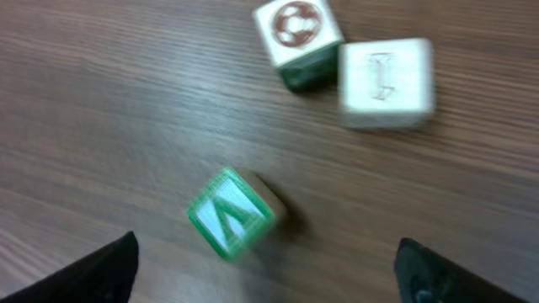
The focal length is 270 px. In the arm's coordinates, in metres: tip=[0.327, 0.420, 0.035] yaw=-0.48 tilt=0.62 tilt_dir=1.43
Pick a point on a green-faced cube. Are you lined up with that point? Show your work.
Green-faced cube: at (232, 209)
Spot straight below the gripper: (288, 233)
Gap right in the picture ≈ -0.019 m
Gap up in the picture ≈ 0.013 m
Picture right, in the arm's axes = (cos(yaw), sin(yaw)) = (cos(-0.48), sin(-0.48)) = (0.887, -0.462)
Picture up, in the arm's axes = (-sin(yaw), cos(yaw)) = (0.462, 0.887)
Move = gap right × picture right + gap up × picture up = -0.019 × (0.887, -0.462) + 0.013 × (0.462, 0.887) = (-0.011, 0.020) m
Goal = tip + move = (0.327, 0.420) + (-0.011, 0.020) = (0.316, 0.440) m
Distance to move = √((-0.011)² + 0.020²) = 0.023 m
Lined up (within 0.02 m)? 0.023 ≥ 0.02, so no
